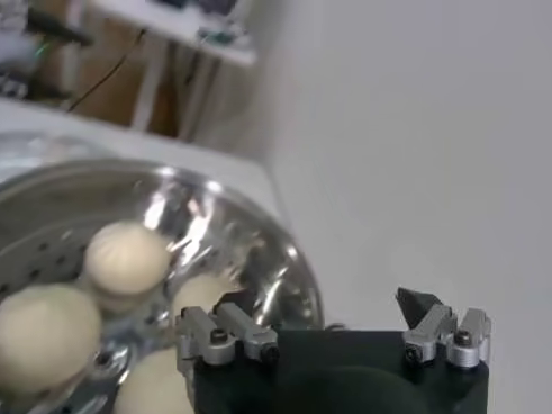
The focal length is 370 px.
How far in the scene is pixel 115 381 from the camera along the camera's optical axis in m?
0.31

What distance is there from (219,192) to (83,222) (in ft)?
0.47

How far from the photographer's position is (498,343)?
0.37m

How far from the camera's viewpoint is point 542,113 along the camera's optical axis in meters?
0.36

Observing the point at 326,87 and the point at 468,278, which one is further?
the point at 326,87

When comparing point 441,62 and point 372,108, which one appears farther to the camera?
point 372,108

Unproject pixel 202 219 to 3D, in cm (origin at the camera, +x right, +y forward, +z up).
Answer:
(-8.7, 45.5, -1.6)

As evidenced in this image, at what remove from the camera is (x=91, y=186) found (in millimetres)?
398

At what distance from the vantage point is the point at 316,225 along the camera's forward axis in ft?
2.46

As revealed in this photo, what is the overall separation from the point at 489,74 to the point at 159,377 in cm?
48.2

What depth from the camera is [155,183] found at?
1.426ft

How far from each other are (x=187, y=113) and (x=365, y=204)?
46.86 inches

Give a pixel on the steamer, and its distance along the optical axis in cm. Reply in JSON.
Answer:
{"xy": [286, 264], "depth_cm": 40.3}

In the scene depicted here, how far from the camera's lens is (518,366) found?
34.2cm

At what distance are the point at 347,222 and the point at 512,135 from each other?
313 mm

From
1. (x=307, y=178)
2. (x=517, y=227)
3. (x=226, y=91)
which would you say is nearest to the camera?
(x=517, y=227)

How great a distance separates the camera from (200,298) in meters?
0.35

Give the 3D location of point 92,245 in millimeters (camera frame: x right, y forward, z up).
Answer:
(-176, 373, -38)
